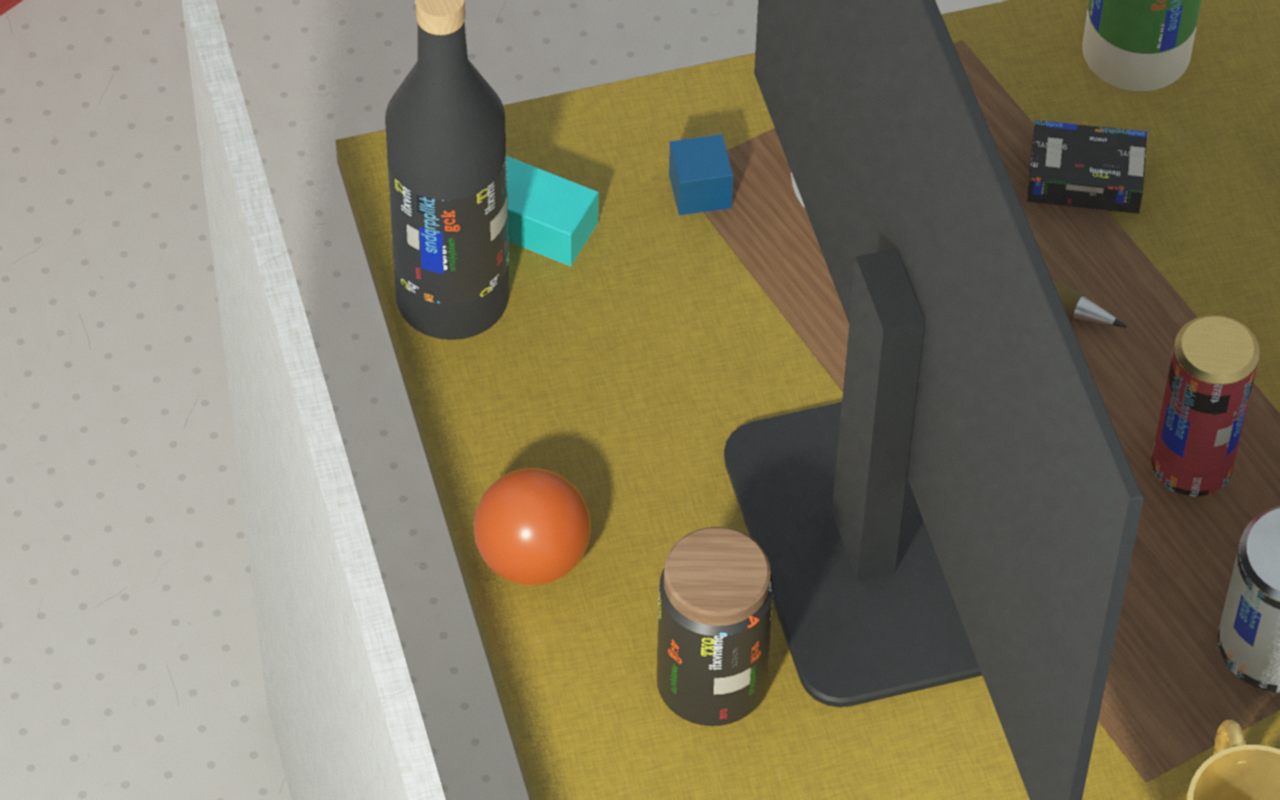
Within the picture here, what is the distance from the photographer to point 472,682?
3.40 m

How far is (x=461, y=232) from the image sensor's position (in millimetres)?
2603

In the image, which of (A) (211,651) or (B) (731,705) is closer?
(B) (731,705)

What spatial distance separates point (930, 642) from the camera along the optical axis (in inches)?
100.47

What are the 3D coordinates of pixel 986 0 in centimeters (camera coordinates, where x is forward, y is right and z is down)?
(383.7, 32.7, -37.7)

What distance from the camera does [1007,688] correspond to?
236.1 cm

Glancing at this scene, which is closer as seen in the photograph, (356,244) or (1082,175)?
(1082,175)

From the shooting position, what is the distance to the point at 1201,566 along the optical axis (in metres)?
2.60

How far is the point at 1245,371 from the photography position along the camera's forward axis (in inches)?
99.43

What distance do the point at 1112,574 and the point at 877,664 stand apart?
1.538 ft

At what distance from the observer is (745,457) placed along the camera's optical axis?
8.633 ft

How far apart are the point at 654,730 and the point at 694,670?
0.07 m

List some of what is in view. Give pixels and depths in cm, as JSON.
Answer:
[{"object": "can", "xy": [1204, 405], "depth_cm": 254.3}, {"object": "ball", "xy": [532, 526], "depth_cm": 253.0}]

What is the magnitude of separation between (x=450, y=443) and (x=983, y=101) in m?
0.46

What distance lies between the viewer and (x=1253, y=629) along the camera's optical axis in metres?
2.50

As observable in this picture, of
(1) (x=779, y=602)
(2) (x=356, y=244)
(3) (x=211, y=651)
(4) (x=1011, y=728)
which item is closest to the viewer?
(4) (x=1011, y=728)

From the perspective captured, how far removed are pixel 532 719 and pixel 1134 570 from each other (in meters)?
0.40

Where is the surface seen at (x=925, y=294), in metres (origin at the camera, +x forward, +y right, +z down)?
(2.352, 0.165, -0.061)
